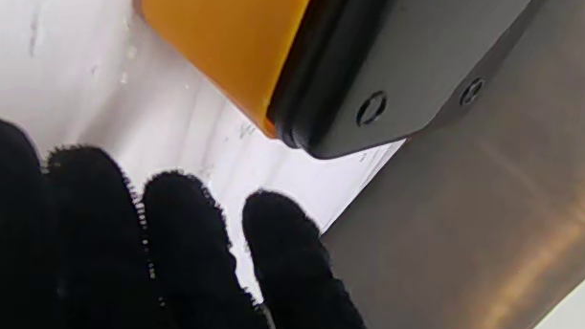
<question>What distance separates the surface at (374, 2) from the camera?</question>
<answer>I'd say 0.120 meters.</answer>
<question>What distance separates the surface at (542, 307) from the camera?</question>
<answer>I'd say 0.409 meters.</answer>
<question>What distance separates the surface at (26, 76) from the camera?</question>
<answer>I'd say 0.160 meters.</answer>
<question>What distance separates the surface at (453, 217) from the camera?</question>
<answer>I'd say 0.450 meters.</answer>
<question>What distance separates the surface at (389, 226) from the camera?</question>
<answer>I'd say 0.466 meters.</answer>
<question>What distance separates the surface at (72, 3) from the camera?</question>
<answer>I'd say 0.157 meters.</answer>
